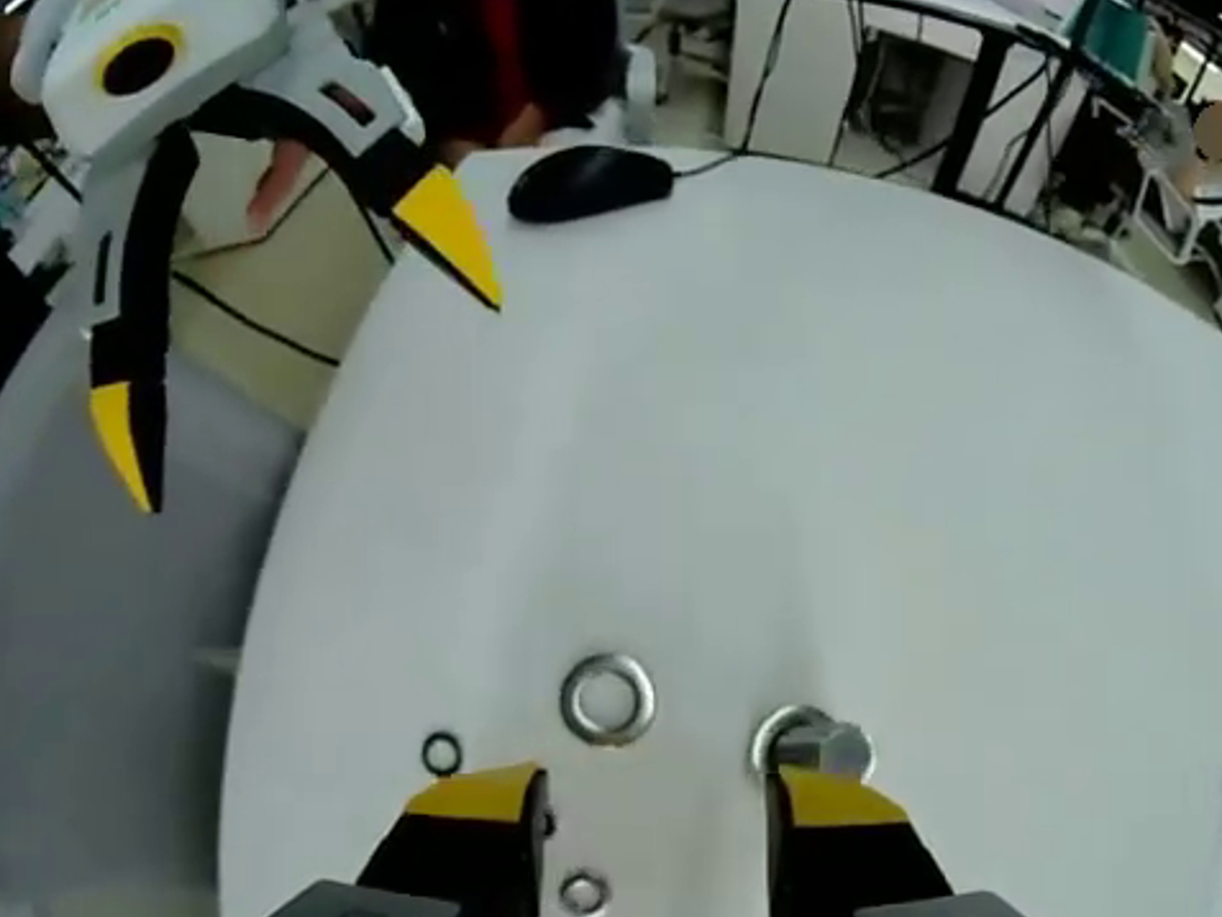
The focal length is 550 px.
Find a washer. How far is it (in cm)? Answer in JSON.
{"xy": [600, 667], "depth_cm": 20.3}
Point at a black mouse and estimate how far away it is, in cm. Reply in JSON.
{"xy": [590, 180], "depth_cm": 28.8}
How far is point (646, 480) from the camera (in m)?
0.232
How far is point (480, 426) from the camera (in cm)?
24.5
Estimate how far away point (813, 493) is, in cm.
22.8
